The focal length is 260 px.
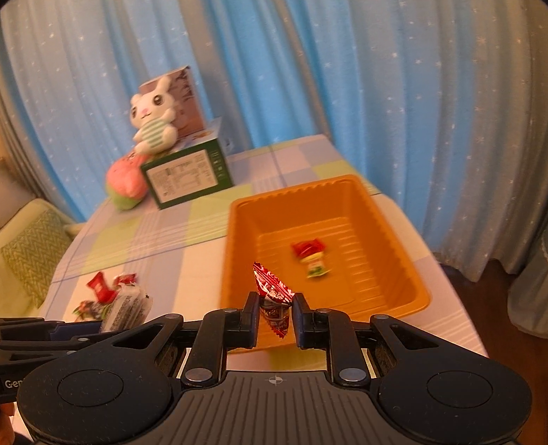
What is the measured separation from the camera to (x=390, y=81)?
65.7 centimetres

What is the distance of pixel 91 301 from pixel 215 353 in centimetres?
45.7

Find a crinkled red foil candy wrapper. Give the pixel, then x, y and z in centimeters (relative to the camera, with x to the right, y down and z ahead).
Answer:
(272,297), at (-0.1, 3.9, 13.6)

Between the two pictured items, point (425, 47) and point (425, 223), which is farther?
point (425, 223)

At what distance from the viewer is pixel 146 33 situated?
65.3cm

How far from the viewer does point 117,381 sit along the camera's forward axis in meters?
0.05

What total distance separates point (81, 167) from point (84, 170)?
2.3cm

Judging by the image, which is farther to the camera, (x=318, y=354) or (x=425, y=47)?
(x=425, y=47)

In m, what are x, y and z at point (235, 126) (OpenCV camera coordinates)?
(-0.123, -0.304, 0.794)

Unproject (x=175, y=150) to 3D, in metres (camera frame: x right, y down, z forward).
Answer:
(-0.227, -0.170, 0.569)

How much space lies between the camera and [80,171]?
1.10 meters

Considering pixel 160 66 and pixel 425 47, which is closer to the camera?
pixel 425 47

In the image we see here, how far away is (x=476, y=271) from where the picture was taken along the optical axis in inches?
38.02

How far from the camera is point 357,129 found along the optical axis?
0.83 meters

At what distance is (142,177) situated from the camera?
24.92 inches

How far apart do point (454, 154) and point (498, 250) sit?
64.5cm

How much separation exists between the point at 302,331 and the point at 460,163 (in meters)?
1.03

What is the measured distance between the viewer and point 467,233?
0.94 m
